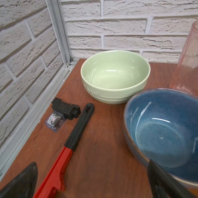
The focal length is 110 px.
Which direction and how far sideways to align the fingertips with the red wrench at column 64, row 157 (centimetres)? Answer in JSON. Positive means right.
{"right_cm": -4.9}

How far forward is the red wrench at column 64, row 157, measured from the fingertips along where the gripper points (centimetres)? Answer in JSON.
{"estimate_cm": 7.3}

